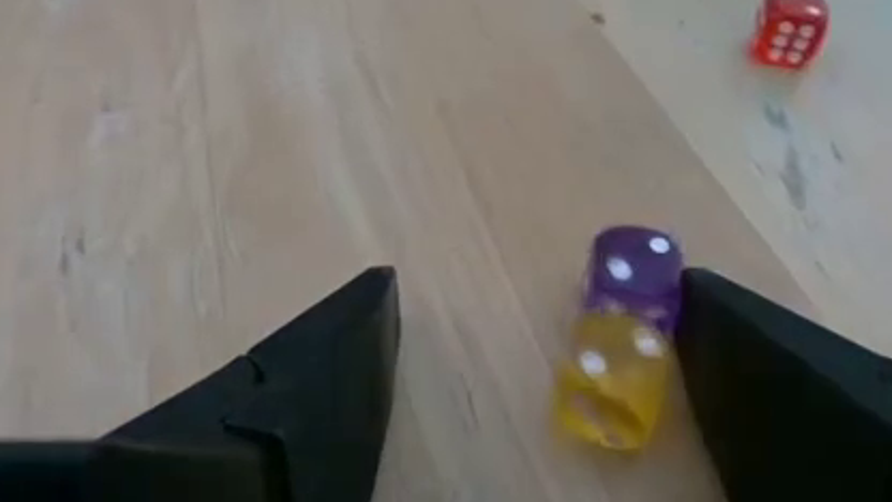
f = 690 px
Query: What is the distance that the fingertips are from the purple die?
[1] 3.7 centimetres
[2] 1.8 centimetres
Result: 2
